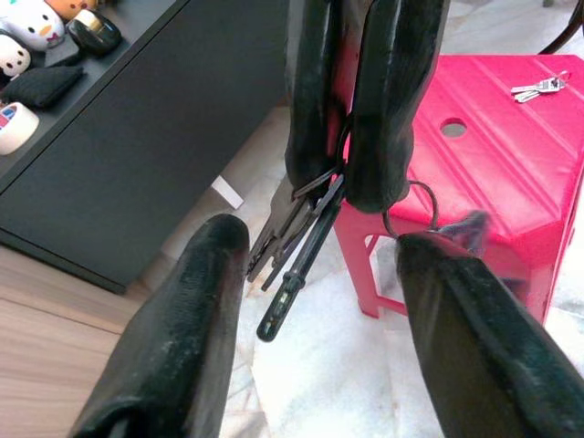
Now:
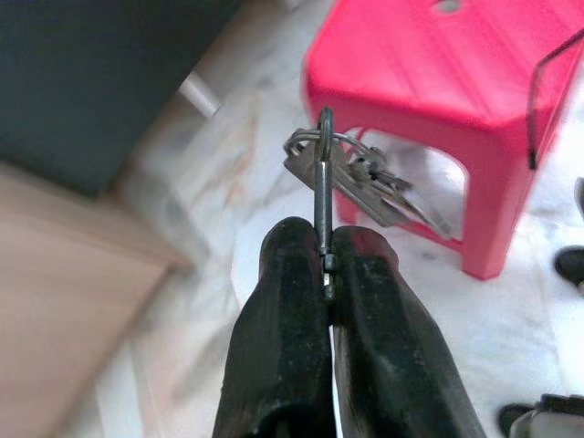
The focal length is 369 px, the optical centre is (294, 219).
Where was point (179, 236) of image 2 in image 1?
hidden
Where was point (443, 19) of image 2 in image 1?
[452, 140]
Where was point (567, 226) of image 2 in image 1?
out of view
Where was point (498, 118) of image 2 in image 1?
[513, 230]
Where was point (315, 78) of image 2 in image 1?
hidden
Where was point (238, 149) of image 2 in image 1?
hidden
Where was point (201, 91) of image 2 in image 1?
[228, 187]
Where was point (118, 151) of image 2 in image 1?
[150, 244]
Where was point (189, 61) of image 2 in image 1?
[219, 162]
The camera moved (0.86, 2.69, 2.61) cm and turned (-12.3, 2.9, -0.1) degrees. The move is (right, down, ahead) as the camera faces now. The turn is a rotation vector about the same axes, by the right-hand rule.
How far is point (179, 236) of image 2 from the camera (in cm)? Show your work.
Match in image 1: hidden, so can't triangulate
Estimated depth: about 95.9 cm
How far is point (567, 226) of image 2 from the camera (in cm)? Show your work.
Match in image 1: out of view, so can't triangulate
Estimated depth: about 64.4 cm
